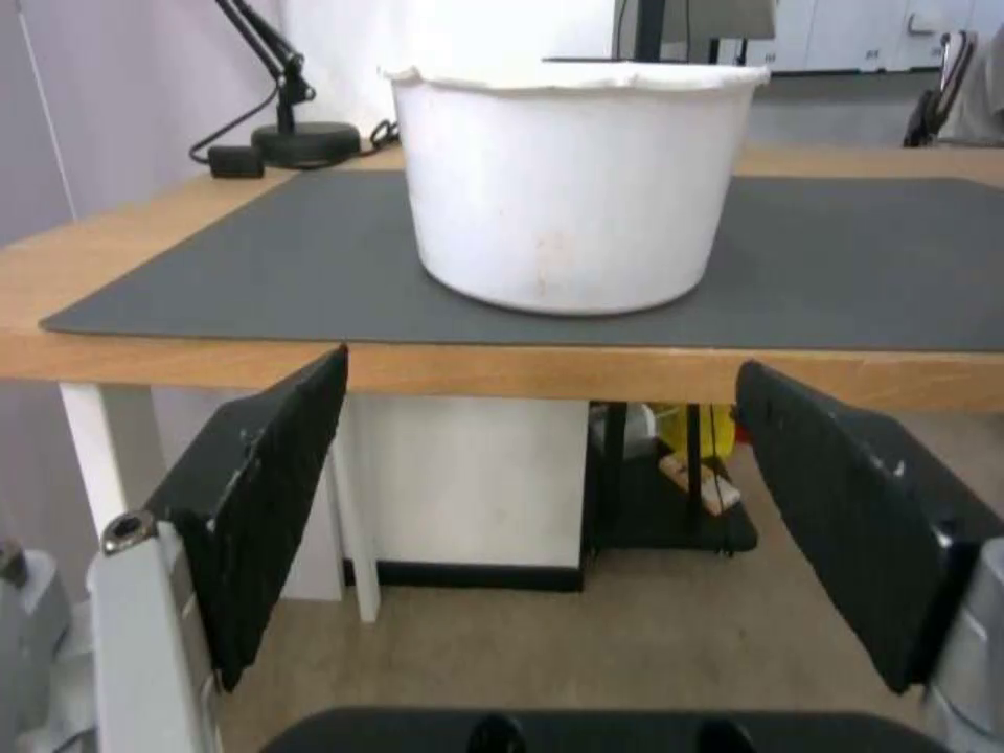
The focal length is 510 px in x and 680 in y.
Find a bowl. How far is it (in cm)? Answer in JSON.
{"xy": [575, 188], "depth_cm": 25.5}
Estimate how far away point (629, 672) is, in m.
1.071
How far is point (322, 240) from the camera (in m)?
0.404
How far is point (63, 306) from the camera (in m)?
0.294
